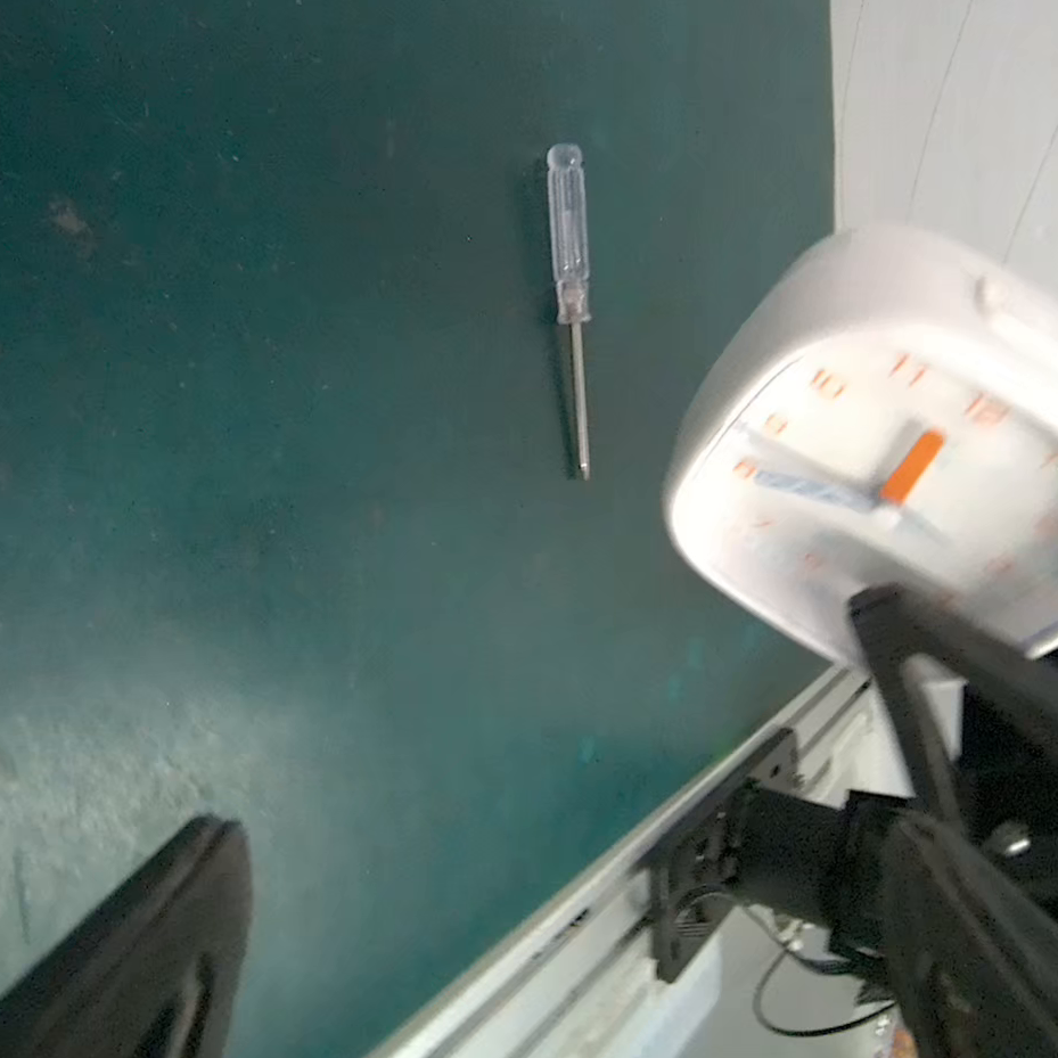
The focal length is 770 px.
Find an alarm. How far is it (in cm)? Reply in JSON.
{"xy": [928, 445], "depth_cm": 14.4}
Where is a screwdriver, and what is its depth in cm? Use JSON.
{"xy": [569, 244], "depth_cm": 35.2}
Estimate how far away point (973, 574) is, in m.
0.16
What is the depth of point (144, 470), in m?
0.20
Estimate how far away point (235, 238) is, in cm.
22.3
